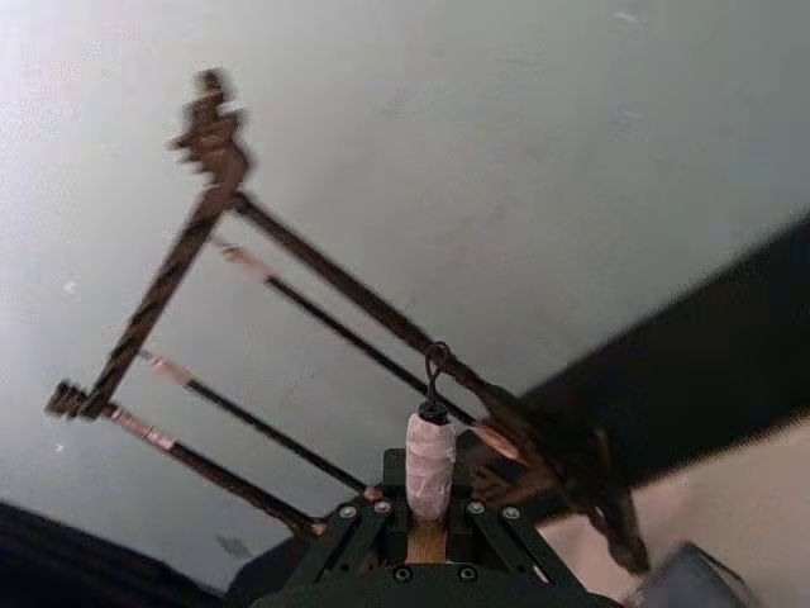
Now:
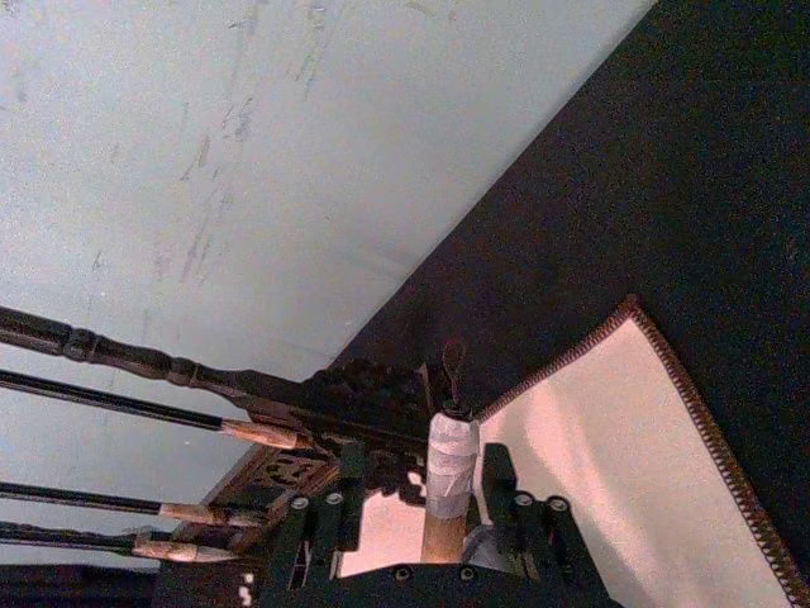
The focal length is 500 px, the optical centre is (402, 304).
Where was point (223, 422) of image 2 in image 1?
[474, 421]
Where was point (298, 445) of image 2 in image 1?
[517, 457]
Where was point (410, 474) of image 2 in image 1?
[596, 507]
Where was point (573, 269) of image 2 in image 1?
[757, 375]
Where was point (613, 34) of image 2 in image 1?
[805, 207]
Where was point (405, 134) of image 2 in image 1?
[616, 247]
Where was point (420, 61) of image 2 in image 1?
[647, 198]
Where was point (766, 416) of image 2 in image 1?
out of view
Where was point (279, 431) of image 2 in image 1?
[506, 441]
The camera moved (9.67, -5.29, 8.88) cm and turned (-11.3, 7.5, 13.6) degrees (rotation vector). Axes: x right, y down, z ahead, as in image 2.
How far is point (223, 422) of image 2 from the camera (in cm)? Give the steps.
Same point in image 1: (474, 421)
Lens distortion: small
With the camera's turn undone = (474, 421) rotated by (11.3, -7.5, -13.6) degrees = (421, 309)
Parallax in x = 421 - 223 = 198 px
Pixels from centre = 421 - 402 = 19 px
Depth = (focal length · move right - pixels from centre · move ahead) / parallax = (500 · 9.67 - 19 · 8.88) / 198 = (4835 - 168.72) / 198 = 4666.28 / 198 = 23.6 cm
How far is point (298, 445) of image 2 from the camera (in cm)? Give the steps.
Same point in image 1: (517, 457)
Lens distortion: small
With the camera's turn undone = (517, 457) rotated by (11.3, -7.5, -13.6) degrees = (467, 331)
Parallax in x = 467 - 298 = 169 px
Pixels from centre = 467 - 402 = 65 px
Depth = (focal length · move right - pixels from centre · move ahead) / parallax = (500 · 9.67 - 65 · 8.88) / 169 = (4835 - 577.2) / 169 = 4257.8 / 169 = 25.2 cm
